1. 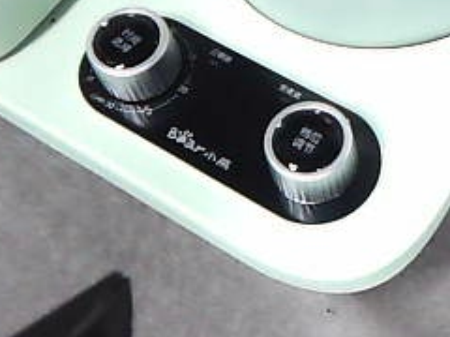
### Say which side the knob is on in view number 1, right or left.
Right.

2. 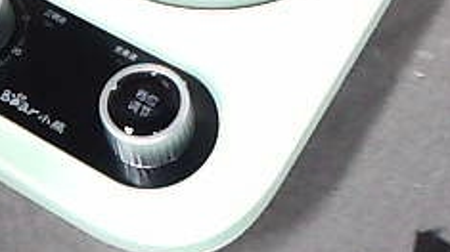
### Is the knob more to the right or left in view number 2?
Left.

